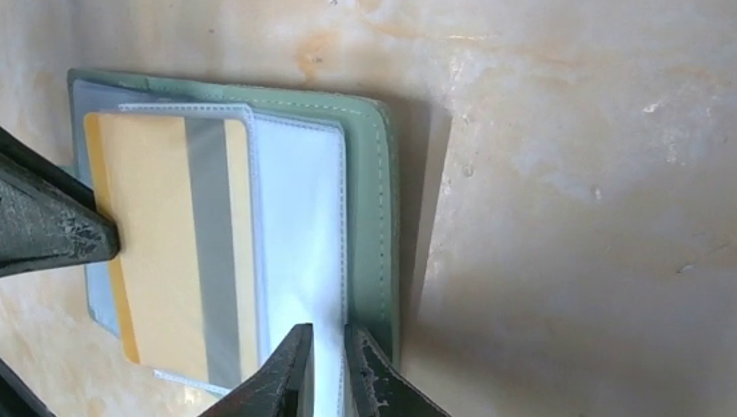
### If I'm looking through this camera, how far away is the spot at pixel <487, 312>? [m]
About 0.129 m

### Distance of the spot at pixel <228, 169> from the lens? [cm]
About 15.9 cm

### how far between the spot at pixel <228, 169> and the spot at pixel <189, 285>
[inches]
About 1.6 in

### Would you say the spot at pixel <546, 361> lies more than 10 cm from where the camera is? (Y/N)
Y

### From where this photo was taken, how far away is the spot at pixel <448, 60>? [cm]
About 12.7 cm

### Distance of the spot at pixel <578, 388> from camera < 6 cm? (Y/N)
N

